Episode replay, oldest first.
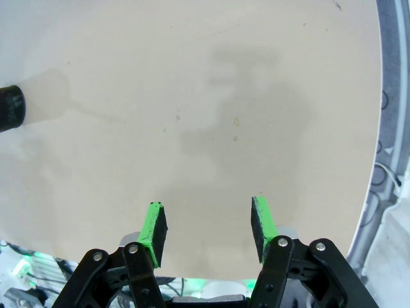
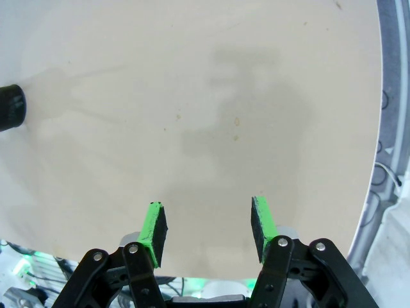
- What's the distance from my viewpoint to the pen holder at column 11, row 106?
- The depth is 11.1 inches.
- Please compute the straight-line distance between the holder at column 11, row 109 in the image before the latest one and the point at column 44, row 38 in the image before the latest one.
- Estimated: 5.1 inches.
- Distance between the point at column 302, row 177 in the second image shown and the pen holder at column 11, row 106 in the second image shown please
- The distance is about 18.9 inches.
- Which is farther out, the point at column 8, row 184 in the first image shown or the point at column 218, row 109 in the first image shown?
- I think the point at column 8, row 184 in the first image shown.
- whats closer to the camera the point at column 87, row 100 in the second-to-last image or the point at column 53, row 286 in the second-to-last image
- The point at column 87, row 100 in the second-to-last image.
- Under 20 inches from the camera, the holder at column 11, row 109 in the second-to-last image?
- yes
